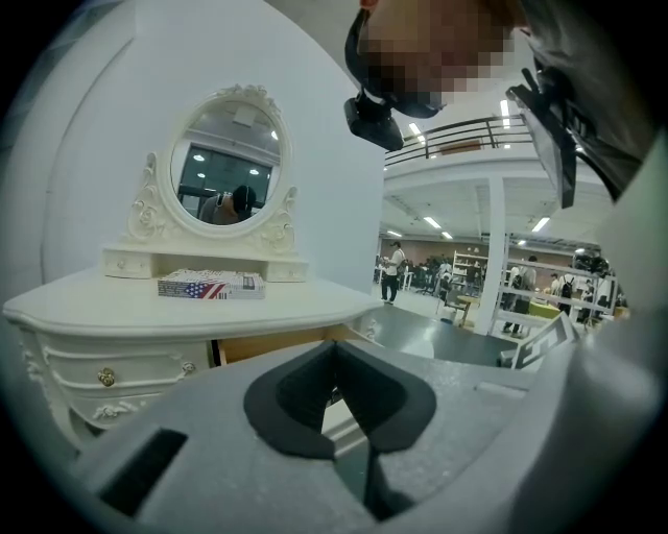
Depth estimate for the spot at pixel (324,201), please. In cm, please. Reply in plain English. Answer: I'd say 80.9 centimeters.
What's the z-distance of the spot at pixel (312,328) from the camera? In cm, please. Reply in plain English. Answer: 31.5 centimeters or so.
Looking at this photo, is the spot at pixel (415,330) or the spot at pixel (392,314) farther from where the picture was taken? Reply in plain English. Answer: The spot at pixel (392,314), it's more distant.
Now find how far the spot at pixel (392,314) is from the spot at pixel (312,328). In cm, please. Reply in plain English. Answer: Just about 260.5 centimeters.
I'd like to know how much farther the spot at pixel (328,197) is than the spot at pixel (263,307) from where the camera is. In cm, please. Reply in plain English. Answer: Looks like 50.8 centimeters.
